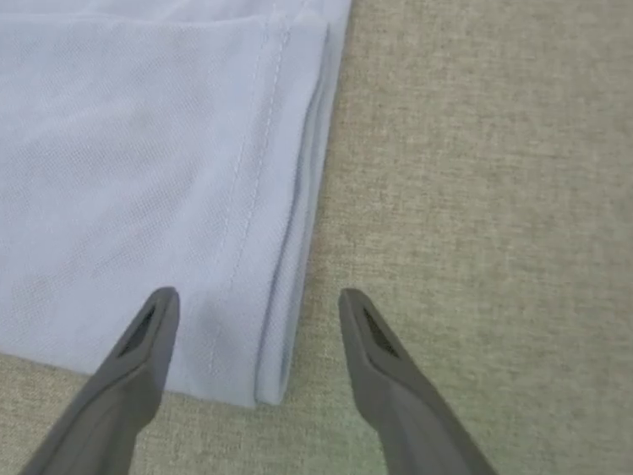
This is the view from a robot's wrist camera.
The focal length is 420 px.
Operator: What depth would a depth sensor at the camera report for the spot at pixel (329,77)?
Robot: Estimated at 133 millimetres.
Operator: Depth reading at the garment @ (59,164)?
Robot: Roughly 126 millimetres.
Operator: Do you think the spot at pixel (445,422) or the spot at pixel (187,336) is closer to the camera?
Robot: The spot at pixel (445,422) is closest.
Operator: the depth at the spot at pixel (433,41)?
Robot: Looks like 144 millimetres.
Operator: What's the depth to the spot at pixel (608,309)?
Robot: Depth: 126 millimetres.
